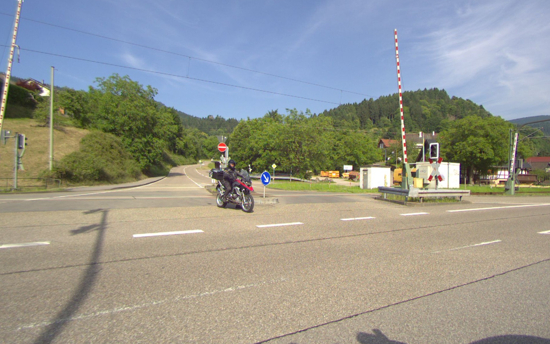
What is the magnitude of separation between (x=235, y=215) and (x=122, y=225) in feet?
10.6

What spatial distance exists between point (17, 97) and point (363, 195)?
51861 mm

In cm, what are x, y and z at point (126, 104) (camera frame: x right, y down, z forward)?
(-2067, -903, 4211)

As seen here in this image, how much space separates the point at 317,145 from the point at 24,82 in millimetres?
47918

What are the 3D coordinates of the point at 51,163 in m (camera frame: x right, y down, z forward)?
(-16.78, -0.65, 22.61)

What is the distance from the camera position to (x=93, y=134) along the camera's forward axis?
35.4 metres

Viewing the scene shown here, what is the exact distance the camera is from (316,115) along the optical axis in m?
51.8

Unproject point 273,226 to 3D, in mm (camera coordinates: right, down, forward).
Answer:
(-45, 1393, 8023)

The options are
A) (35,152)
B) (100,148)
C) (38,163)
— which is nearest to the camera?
(38,163)

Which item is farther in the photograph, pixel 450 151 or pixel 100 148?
pixel 450 151

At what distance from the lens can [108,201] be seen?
11612mm

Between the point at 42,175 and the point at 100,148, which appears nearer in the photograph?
the point at 42,175

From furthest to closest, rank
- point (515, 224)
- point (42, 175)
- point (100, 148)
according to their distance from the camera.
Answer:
point (100, 148) > point (42, 175) > point (515, 224)

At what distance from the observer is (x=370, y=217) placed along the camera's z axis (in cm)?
969

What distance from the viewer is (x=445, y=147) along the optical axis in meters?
55.0

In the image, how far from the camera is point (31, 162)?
23.3m

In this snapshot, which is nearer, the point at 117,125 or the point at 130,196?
the point at 130,196

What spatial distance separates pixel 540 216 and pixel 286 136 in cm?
4010

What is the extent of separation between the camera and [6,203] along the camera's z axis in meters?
10.3

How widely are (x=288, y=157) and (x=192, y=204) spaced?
4195cm

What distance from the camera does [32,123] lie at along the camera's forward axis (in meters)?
31.9

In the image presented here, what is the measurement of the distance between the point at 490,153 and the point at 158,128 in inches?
2150

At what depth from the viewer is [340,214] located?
33.3 feet
